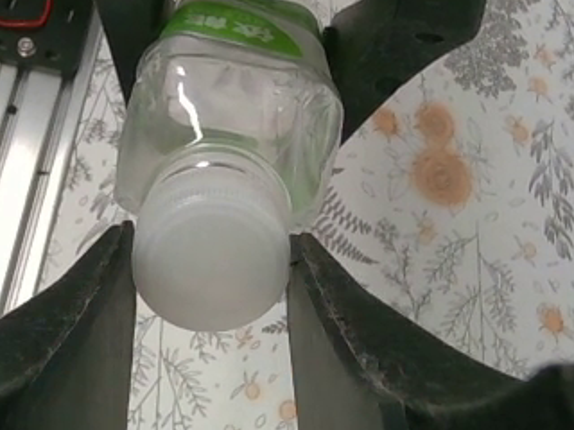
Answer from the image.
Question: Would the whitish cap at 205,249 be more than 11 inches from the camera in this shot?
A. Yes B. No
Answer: B. No

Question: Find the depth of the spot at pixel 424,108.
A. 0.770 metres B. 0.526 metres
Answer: B. 0.526 metres

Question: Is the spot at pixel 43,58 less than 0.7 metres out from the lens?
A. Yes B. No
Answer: A. Yes

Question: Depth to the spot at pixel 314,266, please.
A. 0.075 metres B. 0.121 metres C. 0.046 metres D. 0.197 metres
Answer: B. 0.121 metres

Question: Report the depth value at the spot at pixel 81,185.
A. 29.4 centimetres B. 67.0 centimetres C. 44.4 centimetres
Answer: C. 44.4 centimetres

